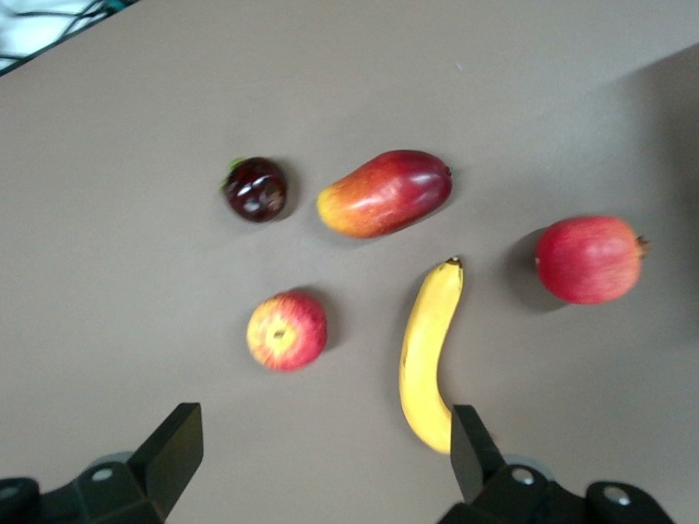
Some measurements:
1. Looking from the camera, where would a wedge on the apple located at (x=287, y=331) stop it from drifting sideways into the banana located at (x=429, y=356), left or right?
right
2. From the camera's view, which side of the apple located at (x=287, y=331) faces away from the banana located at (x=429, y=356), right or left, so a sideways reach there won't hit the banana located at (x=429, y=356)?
left
